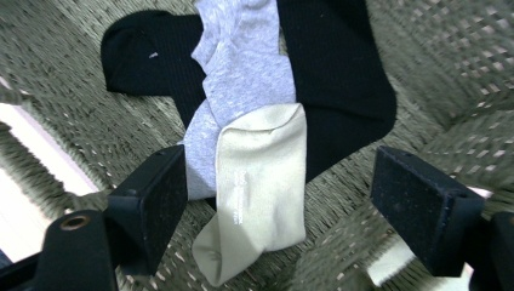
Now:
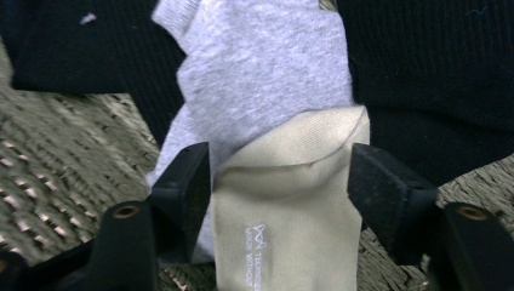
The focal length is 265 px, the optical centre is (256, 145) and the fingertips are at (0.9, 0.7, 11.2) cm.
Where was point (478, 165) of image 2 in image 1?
[370, 141]
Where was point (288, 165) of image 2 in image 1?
[257, 130]
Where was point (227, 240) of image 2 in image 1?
[223, 178]
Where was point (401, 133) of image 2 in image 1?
[325, 121]
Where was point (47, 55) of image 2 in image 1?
[128, 73]
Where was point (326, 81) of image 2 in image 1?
[281, 91]
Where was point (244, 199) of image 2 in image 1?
[234, 150]
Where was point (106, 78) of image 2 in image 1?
[160, 86]
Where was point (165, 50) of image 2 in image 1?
[195, 72]
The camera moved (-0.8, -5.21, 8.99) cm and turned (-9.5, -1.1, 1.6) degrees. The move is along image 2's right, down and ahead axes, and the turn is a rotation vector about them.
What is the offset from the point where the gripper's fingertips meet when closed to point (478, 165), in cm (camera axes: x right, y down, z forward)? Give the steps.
Same point in image 1: (370, 141)
Lens distortion: small
Corrected for the turn = (370, 141) rotated by (9.5, 1.1, -1.6) degrees = (377, 93)
Disparity in x = 377 - 478 = -101 px
Pixels from centre = 377 - 256 = 121 px
Depth = (focal length * move right - pixels from centre * move ahead) / disparity = (265 * (-0.8) - 121 * 8.99) / (-101) = (-212 - 1087.79) / (-101) = -1299.79 / (-101) = 12.9 cm
Right of the camera = (x - centre x) * depth / focal length = (478 - 256) * 12.9 / 265 = 10.8 cm
Down from the camera = (y - centre y) * depth / focal length = (165 - 145) * 12.9 / 265 = 1.0 cm
Offset = (right, down, depth) - fingertips = (10.8, 1.0, 12.9) - (0.9, 0.7, 11.2) = (9.9, 0.3, 1.7) cm
If I closed now, would that point be between the fingertips? no
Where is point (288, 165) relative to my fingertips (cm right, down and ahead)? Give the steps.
Same point in image 1: (257, 130)
Lens distortion: small
Corrected for the turn = (257, 130) rotated by (9.5, 1.1, -1.6) degrees = (261, 85)
Disparity in y = 85 - 165 = -80 px
Pixels from centre = 85 - 145 = -60 px
Depth = (focal length * move down - pixels from centre * move ahead) / disparity = (265 * (-5.21) - (-60) * 8.99) / (-80) = (-1380.65 - (-539.4)) / (-80) = -841.25 / (-80) = 10.5 cm
Right of the camera = (x - centre x) * depth / focal length = (288 - 256) * 10.5 / 265 = 1.3 cm
Down from the camera = (y - centre y) * depth / focal length = (165 - 145) * 10.5 / 265 = 0.8 cm
Offset = (right, down, depth) - fingertips = (1.3, 0.8, 10.5) - (0.9, 0.7, 11.2) = (0.4, 0.1, -0.7) cm
If I closed now, would that point be between the fingertips? yes
